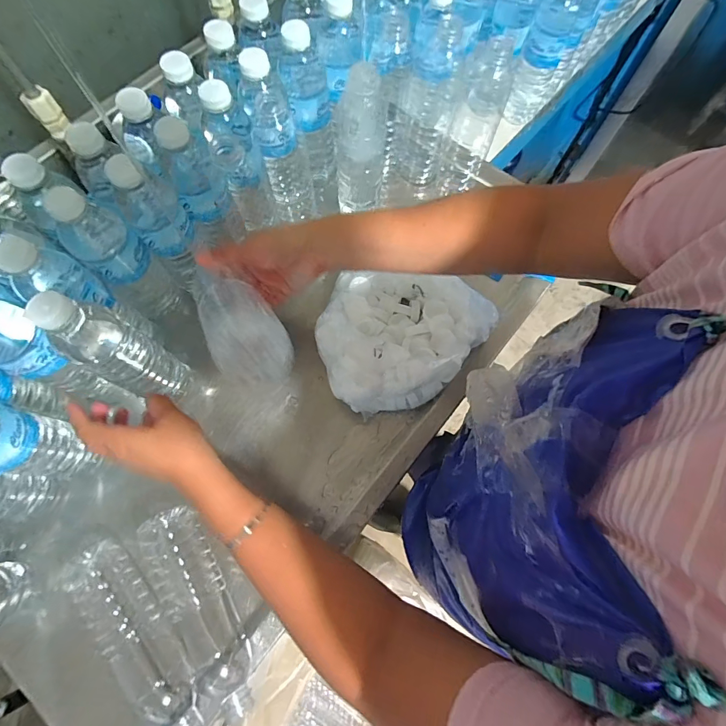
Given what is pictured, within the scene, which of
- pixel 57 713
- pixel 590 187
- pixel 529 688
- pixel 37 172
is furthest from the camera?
pixel 57 713

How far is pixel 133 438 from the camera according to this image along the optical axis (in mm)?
342

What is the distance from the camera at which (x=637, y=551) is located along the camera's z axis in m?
0.18

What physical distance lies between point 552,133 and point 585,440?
4.985ft

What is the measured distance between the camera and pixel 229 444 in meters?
0.50

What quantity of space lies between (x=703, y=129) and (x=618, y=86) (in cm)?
88.4

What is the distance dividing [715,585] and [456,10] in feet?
2.35

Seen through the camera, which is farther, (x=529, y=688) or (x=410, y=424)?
(x=410, y=424)

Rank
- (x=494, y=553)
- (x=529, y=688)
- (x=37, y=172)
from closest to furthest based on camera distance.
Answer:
(x=529, y=688) → (x=494, y=553) → (x=37, y=172)

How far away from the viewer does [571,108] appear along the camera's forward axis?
1.26 metres

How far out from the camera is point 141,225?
0.41 metres

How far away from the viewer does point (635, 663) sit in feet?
0.52

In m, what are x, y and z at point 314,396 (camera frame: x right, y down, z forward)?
(-0.064, 0.044, 0.516)

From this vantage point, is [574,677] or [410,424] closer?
[574,677]

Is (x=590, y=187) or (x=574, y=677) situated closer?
(x=574, y=677)

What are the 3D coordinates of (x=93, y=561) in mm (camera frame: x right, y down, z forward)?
(-285, 210, 413)

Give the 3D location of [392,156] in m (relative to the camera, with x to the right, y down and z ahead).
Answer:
(0.045, -0.311, 0.588)

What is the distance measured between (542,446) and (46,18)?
2.538 feet

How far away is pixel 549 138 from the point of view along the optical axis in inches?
54.34

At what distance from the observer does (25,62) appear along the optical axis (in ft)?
1.71

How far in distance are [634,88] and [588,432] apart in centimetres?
141.9

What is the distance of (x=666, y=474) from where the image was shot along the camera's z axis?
0.18 m

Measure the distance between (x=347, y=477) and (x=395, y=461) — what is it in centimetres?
6.3
